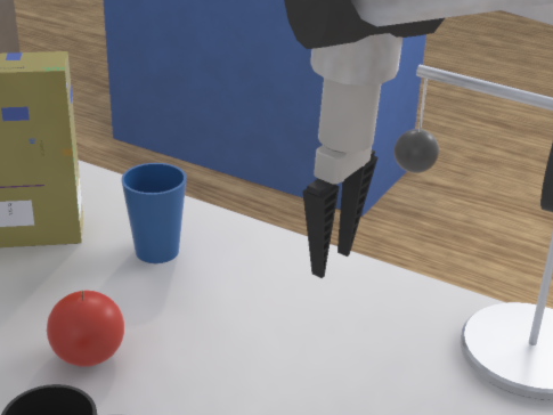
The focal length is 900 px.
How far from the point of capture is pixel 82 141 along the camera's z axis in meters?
2.65

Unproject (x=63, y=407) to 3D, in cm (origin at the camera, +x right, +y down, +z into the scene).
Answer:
(-17.8, 16.7, 74.6)

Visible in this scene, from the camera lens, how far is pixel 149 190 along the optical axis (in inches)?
41.07

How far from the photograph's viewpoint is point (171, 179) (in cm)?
103.4

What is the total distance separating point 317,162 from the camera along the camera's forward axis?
0.76 m

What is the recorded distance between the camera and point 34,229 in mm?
1043

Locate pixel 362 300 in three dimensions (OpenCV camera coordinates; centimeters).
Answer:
(9.3, 10.1, 98.4)

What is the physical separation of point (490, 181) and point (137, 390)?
5.983 ft

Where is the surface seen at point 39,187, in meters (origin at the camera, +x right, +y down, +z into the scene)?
(-0.270, -0.023, 1.016)

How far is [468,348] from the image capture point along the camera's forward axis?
899 millimetres

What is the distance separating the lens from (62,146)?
994mm

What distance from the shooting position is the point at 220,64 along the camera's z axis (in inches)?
92.14

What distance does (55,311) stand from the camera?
2.797 feet
